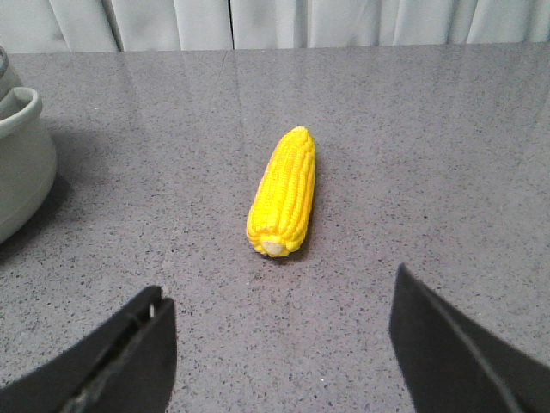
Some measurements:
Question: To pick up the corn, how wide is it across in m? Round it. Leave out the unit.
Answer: 0.05

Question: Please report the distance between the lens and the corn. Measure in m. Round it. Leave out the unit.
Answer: 0.34

